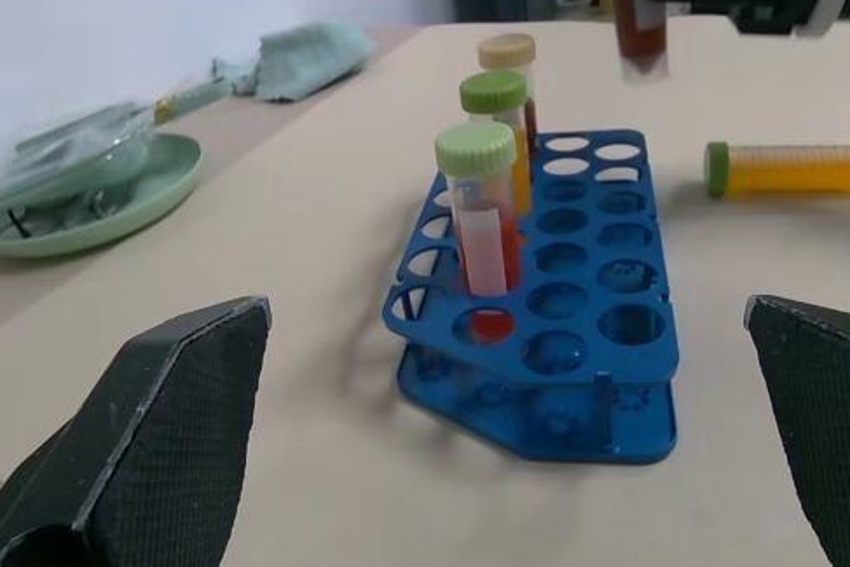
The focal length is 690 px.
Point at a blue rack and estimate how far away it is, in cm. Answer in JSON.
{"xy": [597, 253], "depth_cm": 33.1}
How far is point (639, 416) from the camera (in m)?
0.291
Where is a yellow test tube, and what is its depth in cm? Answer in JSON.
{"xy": [737, 170], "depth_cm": 43.2}
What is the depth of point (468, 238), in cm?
30.3
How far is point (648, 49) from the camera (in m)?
0.373
